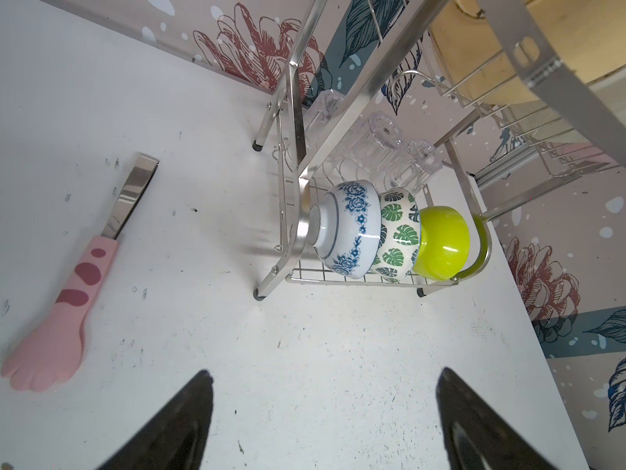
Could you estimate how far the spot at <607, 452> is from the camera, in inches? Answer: 21.9
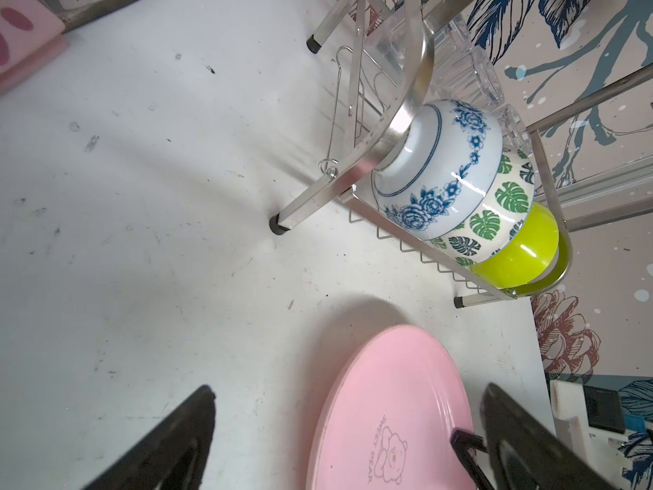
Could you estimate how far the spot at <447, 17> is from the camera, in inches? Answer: 5.7
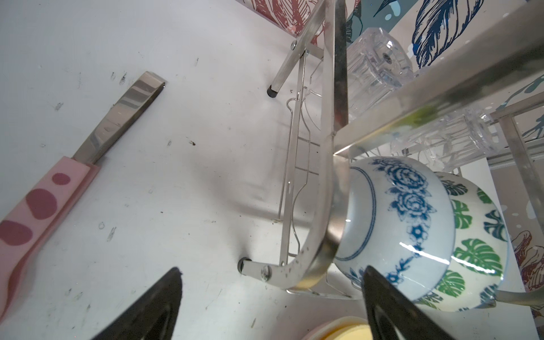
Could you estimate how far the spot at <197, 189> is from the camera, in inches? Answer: 8.3
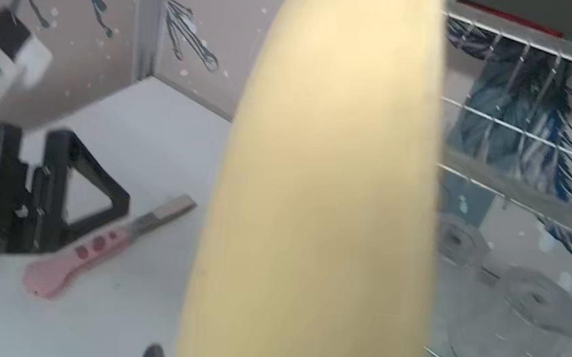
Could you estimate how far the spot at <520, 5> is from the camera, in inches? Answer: 17.1
